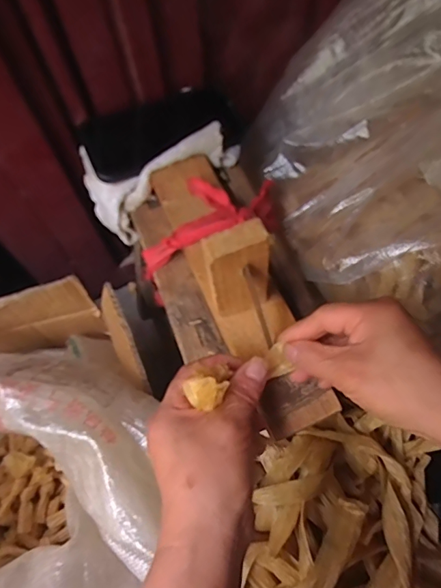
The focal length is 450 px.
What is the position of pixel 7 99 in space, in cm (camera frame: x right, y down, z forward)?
(-19.9, -18.2, 41.7)

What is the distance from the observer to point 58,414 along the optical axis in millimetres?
368

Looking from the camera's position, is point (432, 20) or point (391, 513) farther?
point (391, 513)

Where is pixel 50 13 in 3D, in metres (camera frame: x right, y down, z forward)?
(-0.148, -0.244, 0.389)

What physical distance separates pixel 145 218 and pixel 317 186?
0.612 ft

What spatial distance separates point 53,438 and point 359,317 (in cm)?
25.8

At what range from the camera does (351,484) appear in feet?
1.779

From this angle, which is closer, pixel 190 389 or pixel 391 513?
pixel 190 389

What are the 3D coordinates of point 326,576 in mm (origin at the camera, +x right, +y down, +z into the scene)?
(105, 281, 444)

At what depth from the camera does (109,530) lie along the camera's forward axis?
349mm

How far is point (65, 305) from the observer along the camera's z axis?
1.754 feet

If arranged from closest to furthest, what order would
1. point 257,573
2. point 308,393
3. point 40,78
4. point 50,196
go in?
point 308,393
point 40,78
point 257,573
point 50,196

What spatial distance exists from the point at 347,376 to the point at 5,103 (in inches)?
15.34

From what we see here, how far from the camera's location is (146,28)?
0.432 metres

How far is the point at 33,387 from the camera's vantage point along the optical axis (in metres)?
0.381

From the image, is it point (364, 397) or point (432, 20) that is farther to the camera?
point (432, 20)

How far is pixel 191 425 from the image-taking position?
27.4 centimetres

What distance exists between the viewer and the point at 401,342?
266mm

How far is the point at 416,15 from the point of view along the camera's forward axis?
1.356 feet

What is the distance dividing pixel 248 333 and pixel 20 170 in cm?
32.4

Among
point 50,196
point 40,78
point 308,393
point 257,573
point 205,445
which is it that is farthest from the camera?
point 50,196

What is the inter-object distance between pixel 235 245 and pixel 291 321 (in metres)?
0.111

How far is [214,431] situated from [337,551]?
294 millimetres
